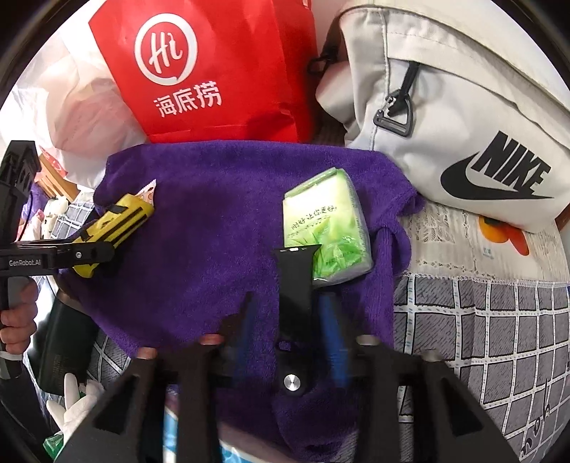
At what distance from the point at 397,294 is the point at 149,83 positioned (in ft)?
1.013

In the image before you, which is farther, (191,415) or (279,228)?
(279,228)

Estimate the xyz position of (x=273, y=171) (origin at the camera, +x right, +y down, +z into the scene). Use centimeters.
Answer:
(-1.5, -6.6, 19.9)

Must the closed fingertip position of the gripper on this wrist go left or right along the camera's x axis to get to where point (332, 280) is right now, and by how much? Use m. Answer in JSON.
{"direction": "right", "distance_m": 0.024}

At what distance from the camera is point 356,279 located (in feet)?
0.426

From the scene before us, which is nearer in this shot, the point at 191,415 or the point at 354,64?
the point at 191,415

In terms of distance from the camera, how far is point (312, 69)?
6.75 inches

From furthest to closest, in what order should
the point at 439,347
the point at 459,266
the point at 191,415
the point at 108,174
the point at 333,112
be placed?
the point at 108,174 → the point at 333,112 → the point at 459,266 → the point at 439,347 → the point at 191,415

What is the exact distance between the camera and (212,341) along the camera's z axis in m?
0.078

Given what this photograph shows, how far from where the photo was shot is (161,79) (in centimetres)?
14.9

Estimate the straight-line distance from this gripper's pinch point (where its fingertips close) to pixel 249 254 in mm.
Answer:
56

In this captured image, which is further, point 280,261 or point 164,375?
point 280,261

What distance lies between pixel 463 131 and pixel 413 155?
5.0 cm

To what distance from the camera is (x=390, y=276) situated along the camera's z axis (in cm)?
11.6

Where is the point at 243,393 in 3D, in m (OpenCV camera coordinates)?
(-0.028, 0.093, 0.110)

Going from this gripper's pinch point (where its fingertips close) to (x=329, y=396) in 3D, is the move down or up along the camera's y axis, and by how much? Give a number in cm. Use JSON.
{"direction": "down", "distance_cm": 5.1}

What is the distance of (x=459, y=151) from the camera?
0.119m

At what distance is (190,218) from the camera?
196 millimetres

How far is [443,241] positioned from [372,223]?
0.084 meters

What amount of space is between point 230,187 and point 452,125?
0.204 m

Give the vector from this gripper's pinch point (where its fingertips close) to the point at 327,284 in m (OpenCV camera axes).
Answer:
(0.022, -0.011, 0.000)

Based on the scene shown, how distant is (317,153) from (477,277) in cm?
17.5

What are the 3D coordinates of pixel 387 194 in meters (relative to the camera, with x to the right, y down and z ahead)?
(0.066, -0.032, 0.137)

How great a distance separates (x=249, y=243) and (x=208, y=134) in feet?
0.449

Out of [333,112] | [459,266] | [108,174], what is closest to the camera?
[459,266]

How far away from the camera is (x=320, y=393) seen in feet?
0.340

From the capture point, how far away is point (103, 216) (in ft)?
0.591
